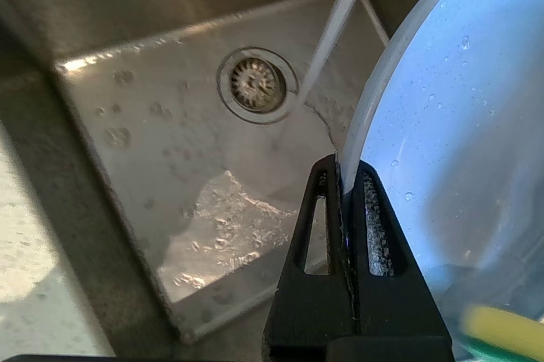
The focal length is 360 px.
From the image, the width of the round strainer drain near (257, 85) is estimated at 4.4 inches.
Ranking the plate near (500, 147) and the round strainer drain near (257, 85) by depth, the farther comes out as the round strainer drain.
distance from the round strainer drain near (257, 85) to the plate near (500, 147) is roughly 15.6 inches
